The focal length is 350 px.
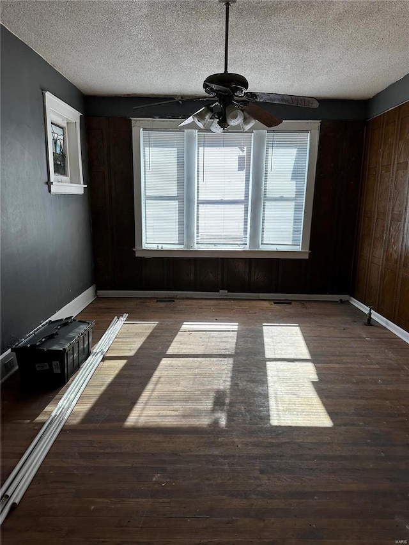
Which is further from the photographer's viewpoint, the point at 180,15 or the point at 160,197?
the point at 160,197

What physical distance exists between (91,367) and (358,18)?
358 cm

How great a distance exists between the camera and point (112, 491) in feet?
6.09

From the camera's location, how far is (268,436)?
231 cm

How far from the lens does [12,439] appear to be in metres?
2.22

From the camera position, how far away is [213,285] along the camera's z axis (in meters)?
5.48

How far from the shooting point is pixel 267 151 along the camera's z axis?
198 inches

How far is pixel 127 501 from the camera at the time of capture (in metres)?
1.80

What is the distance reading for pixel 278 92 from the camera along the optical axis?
4.58 metres

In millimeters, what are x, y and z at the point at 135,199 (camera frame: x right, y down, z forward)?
(-1015, -1076, 5148)

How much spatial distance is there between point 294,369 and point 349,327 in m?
1.46

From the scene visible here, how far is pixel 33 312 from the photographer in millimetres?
3414

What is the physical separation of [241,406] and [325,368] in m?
1.04

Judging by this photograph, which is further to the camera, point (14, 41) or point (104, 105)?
point (104, 105)

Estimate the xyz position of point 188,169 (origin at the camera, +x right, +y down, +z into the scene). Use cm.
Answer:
(-24, -150, 508)

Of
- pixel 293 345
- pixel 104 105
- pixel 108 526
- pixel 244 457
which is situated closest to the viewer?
pixel 108 526

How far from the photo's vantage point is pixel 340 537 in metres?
1.63

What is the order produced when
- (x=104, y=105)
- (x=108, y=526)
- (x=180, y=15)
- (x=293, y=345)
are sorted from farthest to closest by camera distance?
(x=104, y=105), (x=293, y=345), (x=180, y=15), (x=108, y=526)

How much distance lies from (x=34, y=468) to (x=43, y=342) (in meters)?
1.05

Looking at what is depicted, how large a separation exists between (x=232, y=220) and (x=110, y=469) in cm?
388

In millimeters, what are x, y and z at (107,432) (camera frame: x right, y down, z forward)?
(-644, 1067, 2318)

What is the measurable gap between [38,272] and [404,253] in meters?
3.95

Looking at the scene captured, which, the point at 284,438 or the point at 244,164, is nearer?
the point at 284,438
